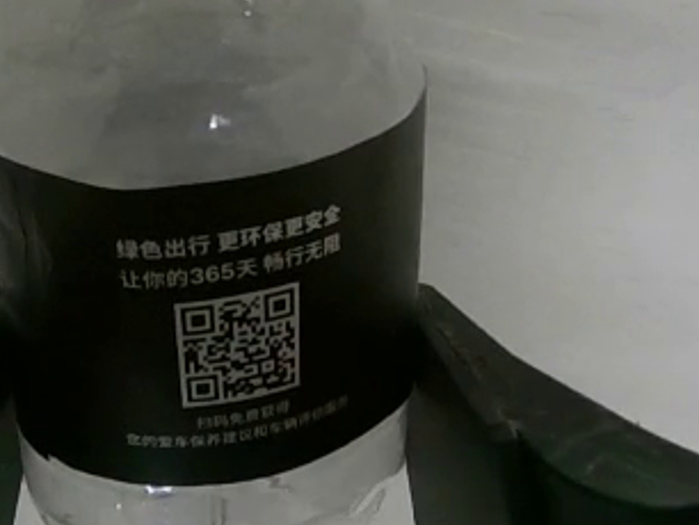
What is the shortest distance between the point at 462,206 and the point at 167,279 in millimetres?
80

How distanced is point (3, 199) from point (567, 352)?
125 mm

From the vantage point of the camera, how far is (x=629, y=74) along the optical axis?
0.505 ft

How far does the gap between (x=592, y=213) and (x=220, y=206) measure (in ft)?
0.31

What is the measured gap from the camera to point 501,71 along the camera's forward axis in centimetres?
15.2

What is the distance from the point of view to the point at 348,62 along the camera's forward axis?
0.338 ft

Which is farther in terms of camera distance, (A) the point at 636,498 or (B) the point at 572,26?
(B) the point at 572,26

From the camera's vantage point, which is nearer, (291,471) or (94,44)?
(94,44)

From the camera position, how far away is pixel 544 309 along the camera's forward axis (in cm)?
18.3

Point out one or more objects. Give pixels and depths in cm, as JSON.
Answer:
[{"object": "black-capped bottle", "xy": [199, 170], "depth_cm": 9.5}]

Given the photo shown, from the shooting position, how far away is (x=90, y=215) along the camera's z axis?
96 mm

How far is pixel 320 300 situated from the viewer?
10.9cm

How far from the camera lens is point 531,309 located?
183 millimetres

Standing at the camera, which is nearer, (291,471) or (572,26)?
(291,471)

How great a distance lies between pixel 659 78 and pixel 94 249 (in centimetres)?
10.3

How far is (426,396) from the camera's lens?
4.89 inches

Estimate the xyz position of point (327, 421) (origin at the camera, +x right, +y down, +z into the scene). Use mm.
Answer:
(-3, 20, 117)

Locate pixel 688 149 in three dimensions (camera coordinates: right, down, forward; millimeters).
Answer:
(59, -20, 163)
